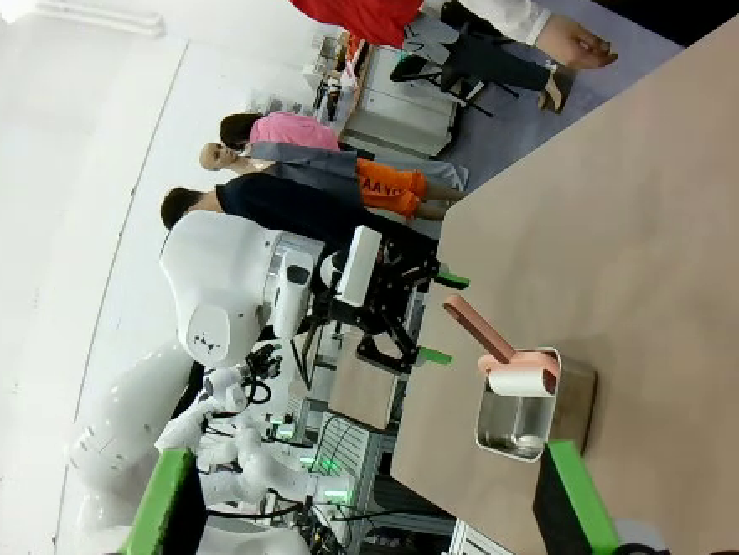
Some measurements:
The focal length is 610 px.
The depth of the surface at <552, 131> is 2.78m.
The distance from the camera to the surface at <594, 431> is 0.60m.
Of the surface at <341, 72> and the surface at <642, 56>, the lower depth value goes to the surface at <642, 56>.
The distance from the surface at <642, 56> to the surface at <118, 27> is 4.81m.
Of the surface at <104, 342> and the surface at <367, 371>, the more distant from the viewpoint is the surface at <104, 342>.
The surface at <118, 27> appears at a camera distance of 5.13m.
